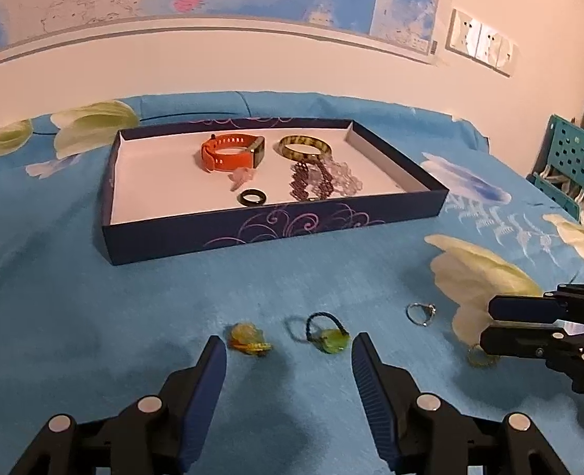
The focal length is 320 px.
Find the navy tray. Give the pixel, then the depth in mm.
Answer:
(275, 231), 228 mm

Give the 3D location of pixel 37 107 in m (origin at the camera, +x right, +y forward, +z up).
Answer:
(-0.341, 0.304, 0.184)

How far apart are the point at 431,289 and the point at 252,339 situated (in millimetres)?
136

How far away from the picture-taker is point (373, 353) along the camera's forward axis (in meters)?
0.101

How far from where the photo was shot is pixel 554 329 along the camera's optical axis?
0.131 m

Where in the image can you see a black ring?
[252,197]

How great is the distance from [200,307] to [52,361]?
9.2 cm

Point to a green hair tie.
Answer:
(326, 333)

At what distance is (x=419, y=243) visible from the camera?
26.0 centimetres

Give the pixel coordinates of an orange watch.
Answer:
(232, 151)

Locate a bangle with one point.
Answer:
(305,146)

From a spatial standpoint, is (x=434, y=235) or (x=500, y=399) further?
(x=434, y=235)

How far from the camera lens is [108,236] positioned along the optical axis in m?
0.175

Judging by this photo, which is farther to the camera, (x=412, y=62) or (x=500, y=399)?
(x=412, y=62)

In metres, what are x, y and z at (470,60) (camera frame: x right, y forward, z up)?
(0.367, 0.516, 0.373)

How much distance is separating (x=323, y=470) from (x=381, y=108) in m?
0.524

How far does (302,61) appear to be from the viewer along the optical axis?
0.426 metres

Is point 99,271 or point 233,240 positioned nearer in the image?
point 99,271

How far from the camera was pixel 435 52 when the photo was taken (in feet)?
1.591

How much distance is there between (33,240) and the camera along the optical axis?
189mm

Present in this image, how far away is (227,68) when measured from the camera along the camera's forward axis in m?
0.394

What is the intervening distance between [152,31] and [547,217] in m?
0.609

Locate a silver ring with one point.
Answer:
[420, 313]
